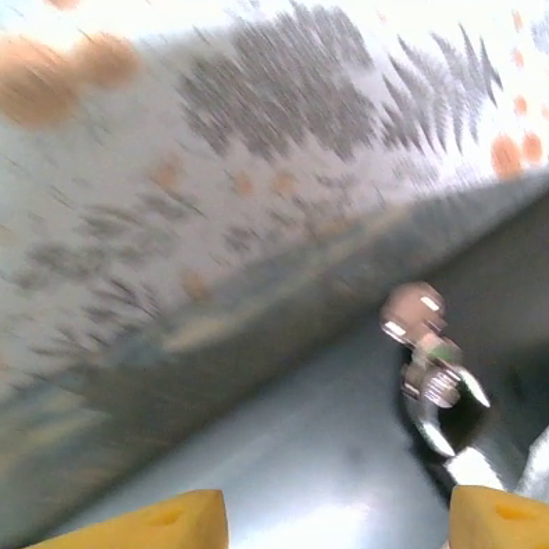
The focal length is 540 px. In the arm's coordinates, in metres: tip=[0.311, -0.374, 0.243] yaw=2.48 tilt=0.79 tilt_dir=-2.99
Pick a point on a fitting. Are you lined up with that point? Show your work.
Fitting: at (435, 381)
Where the gripper would land if lowered vertically: (221, 464)
Gap right in the image ≈ 0.065 m
Gap up in the image ≈ 0.019 m
Image right, in the arm's axes = (cos(yaw), sin(yaw)) = (cos(2.48), sin(2.48)) = (-0.789, 0.614)
Image up, in the arm's axes = (-sin(yaw), cos(yaw)) = (-0.614, -0.789)
Move = gap right * image right + gap up * image up = 0.065 * (-0.789, 0.614) + 0.019 * (-0.614, -0.789) = (-0.063, 0.025) m
Goal = tip + move = (0.311, -0.374) + (-0.063, 0.025) = (0.248, -0.349) m
Distance to move = sqrt((-0.063)^2 + 0.025^2) = 0.068 m
Lined up (within 0.02 m)? 0.068 >= 0.02, so no
